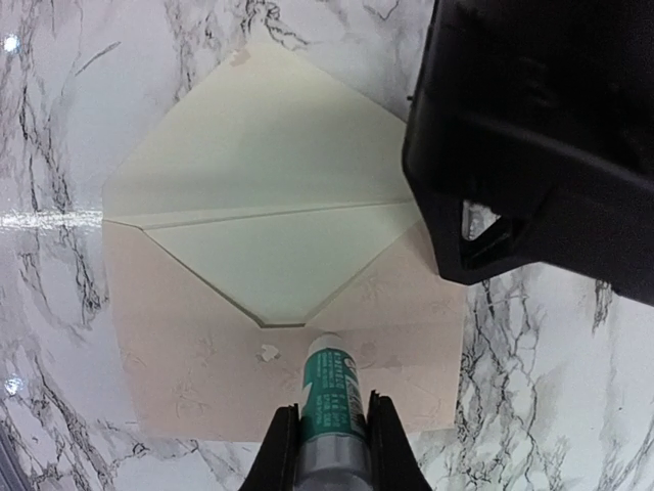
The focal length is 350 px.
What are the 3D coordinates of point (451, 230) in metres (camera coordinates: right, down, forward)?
(0.042, -0.004, 0.106)

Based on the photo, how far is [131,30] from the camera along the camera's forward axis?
0.13 m

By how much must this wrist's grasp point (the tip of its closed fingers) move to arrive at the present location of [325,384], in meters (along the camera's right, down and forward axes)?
(0.001, -0.010, 0.005)

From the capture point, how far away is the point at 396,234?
14.1cm

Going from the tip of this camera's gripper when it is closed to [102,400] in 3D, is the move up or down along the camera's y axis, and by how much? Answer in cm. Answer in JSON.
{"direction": "down", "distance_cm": 3.3}

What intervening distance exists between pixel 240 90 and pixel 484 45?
106mm

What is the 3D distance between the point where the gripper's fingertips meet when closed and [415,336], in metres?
0.07

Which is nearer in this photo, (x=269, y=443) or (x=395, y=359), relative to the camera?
(x=269, y=443)

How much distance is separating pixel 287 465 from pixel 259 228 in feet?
0.31

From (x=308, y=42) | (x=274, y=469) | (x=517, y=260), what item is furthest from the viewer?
(x=308, y=42)

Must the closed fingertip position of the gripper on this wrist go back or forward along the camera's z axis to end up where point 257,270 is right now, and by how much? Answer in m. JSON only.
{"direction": "forward", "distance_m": 0.049}

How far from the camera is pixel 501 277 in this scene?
145 mm

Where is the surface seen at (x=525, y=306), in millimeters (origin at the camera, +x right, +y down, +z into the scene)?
(99, 30, 148)

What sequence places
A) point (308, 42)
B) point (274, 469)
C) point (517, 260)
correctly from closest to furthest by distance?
1. point (274, 469)
2. point (517, 260)
3. point (308, 42)

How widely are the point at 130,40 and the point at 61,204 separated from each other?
0.08 m

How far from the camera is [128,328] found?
0.15 meters

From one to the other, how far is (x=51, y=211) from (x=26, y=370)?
0.341ft

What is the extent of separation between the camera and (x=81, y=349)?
149mm

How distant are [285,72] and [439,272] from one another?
4.01 inches

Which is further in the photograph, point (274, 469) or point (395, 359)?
point (395, 359)

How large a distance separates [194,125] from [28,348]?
0.16m

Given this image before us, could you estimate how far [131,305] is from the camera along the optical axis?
145 mm

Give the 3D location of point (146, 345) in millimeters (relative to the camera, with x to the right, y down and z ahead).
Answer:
(-80, 47, 147)

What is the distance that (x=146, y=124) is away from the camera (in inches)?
5.29

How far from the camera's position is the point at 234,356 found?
147 mm

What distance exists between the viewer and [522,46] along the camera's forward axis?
4.7cm

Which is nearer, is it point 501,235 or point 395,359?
point 501,235
